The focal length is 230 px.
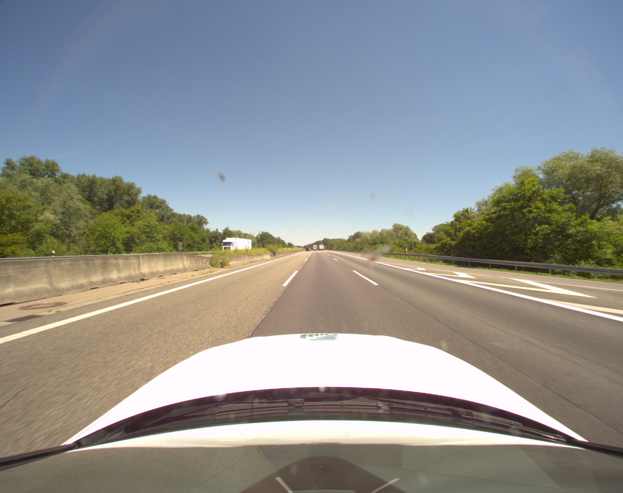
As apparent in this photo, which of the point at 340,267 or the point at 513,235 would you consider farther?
the point at 513,235

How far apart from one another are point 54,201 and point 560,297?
56.4 meters

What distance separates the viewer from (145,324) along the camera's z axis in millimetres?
4741

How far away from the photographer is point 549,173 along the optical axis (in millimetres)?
20906

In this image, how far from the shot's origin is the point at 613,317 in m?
4.80

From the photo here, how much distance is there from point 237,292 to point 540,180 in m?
28.4

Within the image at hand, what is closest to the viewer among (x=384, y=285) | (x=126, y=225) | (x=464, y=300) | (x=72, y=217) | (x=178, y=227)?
(x=464, y=300)

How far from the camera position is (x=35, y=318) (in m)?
5.15

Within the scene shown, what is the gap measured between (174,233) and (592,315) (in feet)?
199

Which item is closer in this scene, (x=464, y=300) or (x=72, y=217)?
(x=464, y=300)

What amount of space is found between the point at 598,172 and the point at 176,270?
98.5ft

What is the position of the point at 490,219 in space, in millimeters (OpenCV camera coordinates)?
(15714, -2303, 20987)

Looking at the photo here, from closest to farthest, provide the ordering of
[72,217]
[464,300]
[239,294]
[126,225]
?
1. [464,300]
2. [239,294]
3. [72,217]
4. [126,225]

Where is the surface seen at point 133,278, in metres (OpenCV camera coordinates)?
(-8.04, 1.43, 10.30)

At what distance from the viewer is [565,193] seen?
20333 millimetres

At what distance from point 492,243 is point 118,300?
24747 mm

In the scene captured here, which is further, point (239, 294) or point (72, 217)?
point (72, 217)

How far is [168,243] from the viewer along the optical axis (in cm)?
5141

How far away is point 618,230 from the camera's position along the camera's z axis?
15.7 m

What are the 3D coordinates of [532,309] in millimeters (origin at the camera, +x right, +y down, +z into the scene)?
(5067, 1494, 5463)

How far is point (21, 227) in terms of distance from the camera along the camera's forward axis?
2665cm

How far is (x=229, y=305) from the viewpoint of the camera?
6.24m

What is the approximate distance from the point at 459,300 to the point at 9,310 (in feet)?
38.1
